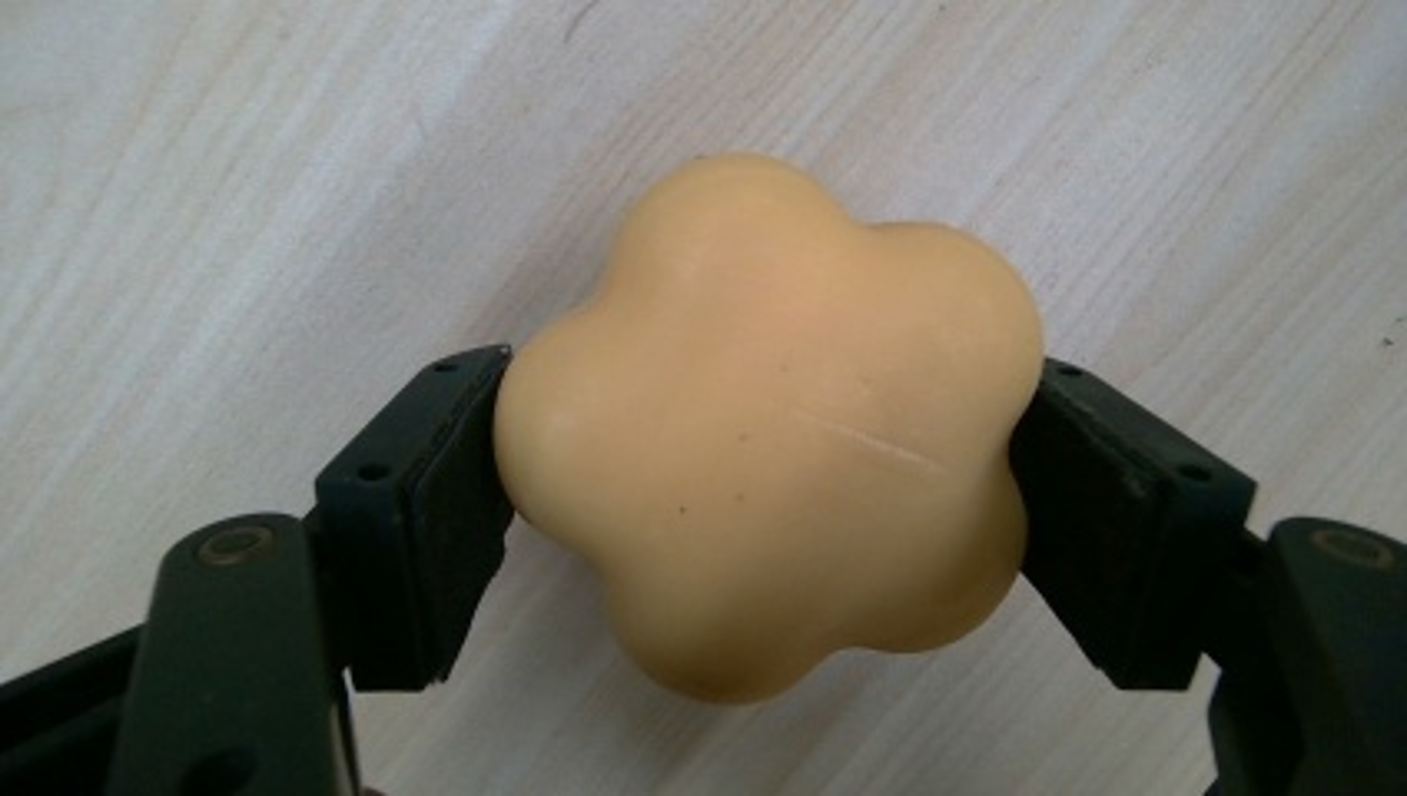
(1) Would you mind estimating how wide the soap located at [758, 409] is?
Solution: My estimate is 6.4 cm.
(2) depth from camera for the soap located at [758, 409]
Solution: The depth is 7.7 cm.
